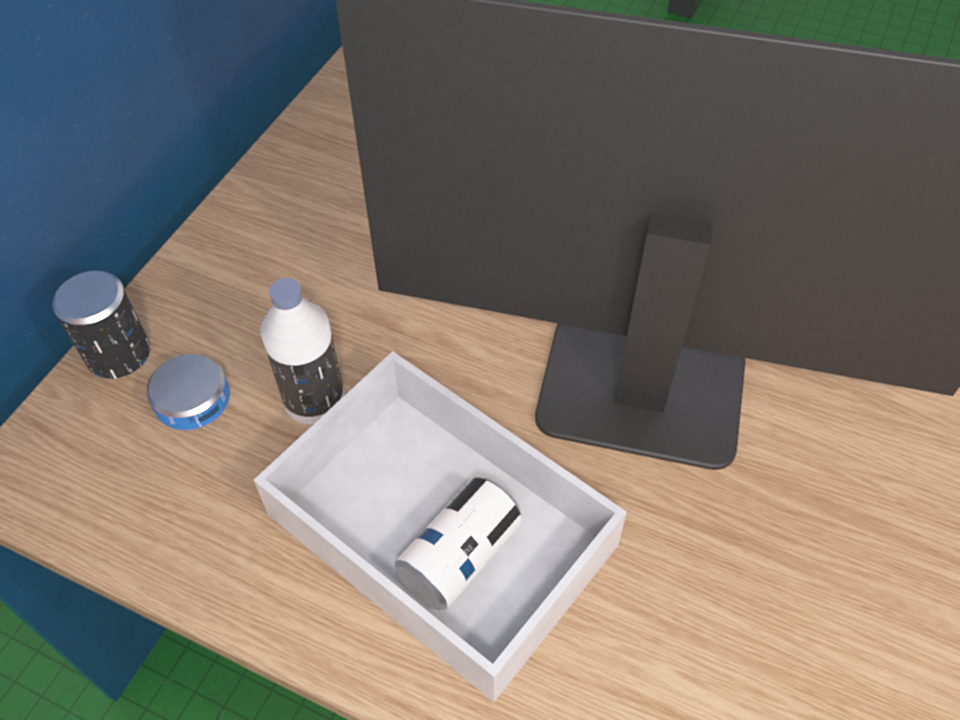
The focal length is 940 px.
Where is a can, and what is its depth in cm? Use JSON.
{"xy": [188, 391], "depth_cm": 102.6}
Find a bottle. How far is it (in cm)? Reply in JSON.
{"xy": [301, 353], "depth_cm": 93.6}
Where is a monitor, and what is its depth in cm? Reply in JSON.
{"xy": [662, 204], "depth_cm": 82.8}
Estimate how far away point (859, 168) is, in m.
0.75
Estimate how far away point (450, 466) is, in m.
1.00
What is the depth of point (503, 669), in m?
0.82
